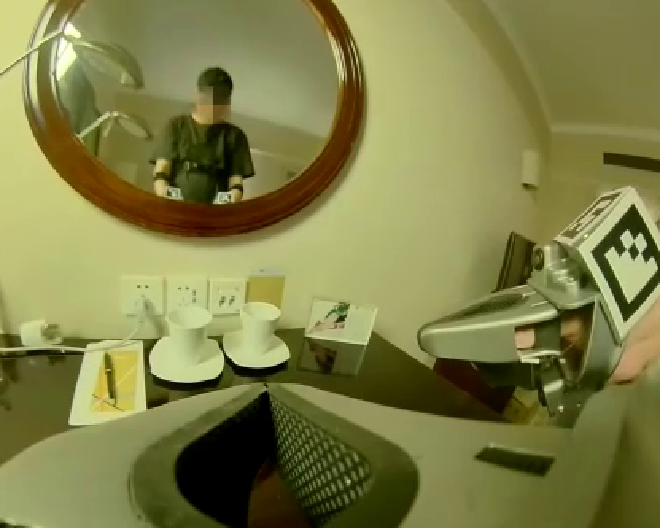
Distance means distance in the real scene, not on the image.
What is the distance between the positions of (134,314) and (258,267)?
303mm

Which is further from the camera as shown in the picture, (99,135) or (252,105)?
(252,105)

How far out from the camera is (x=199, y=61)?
0.35 meters

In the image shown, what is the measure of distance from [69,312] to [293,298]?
538mm

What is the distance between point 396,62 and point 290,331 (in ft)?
3.02

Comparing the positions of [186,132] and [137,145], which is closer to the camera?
[137,145]

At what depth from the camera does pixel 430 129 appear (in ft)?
2.75

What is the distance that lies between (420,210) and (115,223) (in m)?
0.93

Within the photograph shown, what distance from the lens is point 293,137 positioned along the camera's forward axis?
0.52 meters

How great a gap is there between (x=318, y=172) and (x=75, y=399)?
0.67 metres

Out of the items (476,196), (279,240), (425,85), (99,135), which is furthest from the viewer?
(476,196)

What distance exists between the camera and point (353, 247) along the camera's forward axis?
0.72 metres

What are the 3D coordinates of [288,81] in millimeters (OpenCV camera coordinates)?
(-75, -428, 479)

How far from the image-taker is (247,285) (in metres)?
0.55

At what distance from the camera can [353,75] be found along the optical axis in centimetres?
56.7

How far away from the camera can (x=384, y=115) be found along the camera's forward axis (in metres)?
0.69

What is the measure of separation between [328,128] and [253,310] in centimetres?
48.5

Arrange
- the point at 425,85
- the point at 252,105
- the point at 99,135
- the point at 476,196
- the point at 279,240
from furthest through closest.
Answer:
the point at 476,196, the point at 425,85, the point at 279,240, the point at 252,105, the point at 99,135

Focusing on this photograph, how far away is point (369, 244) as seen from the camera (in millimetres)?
758

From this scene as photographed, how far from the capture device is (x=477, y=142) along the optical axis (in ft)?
3.64

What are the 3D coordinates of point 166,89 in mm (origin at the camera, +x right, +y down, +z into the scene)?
(-295, -346, 328)

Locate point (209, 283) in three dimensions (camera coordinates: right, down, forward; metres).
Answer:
(-0.265, 0.046, 0.484)

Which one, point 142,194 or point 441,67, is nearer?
point 142,194
